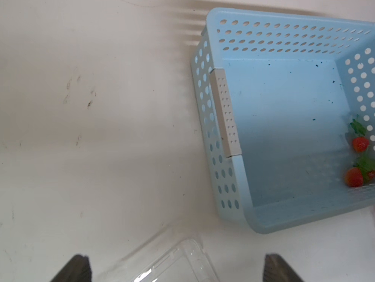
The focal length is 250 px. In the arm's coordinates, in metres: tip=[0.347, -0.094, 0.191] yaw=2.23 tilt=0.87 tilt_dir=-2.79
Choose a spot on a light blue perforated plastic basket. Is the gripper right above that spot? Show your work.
Light blue perforated plastic basket: at (286, 19)
Spot straight below the gripper: (117, 238)
Offset right in the image ≈ 0.171 m
Offset up in the image ≈ 0.228 m
Image right, in the arm's axes = (cos(yaw), sin(yaw)) = (cos(2.23), sin(2.23)) = (-0.612, 0.790)
Image up, in the arm's axes = (-sin(yaw), cos(yaw)) = (-0.790, -0.612)
Move = offset right × image right + offset up × image up = 0.171 × (-0.612, 0.790) + 0.228 × (-0.790, -0.612) = (-0.285, -0.004) m
New position = tip + move = (0.347, -0.094) + (-0.285, -0.004) = (0.062, -0.098) m
Distance to move = √((-0.285)² + (-0.004)²) = 0.285 m
Lined up (within 0.02 m)? 0.285 ≥ 0.02, so no
